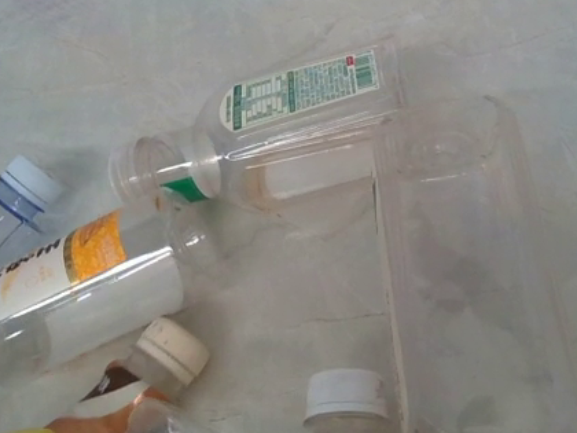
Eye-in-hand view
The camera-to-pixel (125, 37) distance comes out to 0.431 metres.
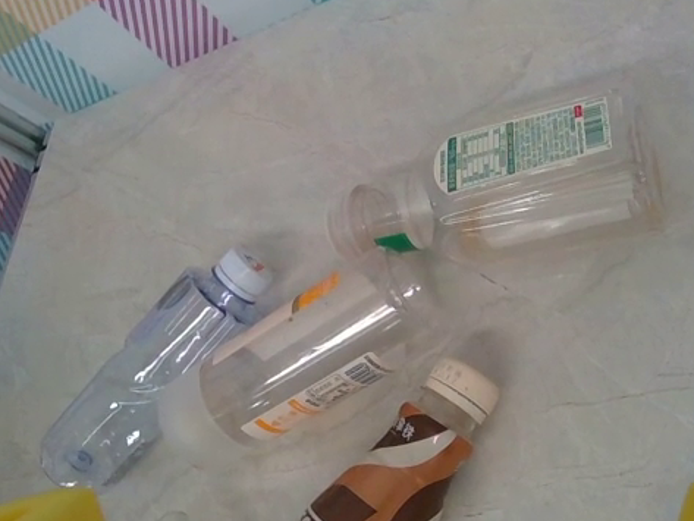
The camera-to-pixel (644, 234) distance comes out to 0.258 metres.
